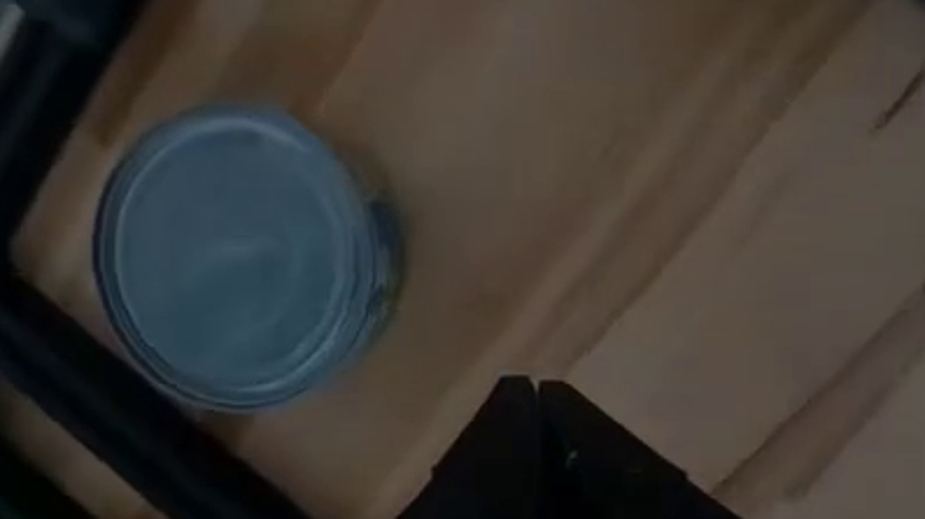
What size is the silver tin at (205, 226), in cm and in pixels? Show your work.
Actual span ≈ 8.6 cm
Opposite edges: (131, 150), (340, 366)
Apparent span = √((340 - 131)² + (366 - 150)²) = 301 px
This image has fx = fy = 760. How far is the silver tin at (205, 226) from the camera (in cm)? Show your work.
Depth = focal length × actual span / apparent span = 760 × 8.6 / 301 = 21.7 cm
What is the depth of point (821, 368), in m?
0.212
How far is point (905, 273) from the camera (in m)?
0.205
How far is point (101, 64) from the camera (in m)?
0.245
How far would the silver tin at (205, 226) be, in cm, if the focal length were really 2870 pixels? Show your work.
Depth = focal length × actual span / apparent span = 2870 × 8.6 / 301 = 82.0 cm
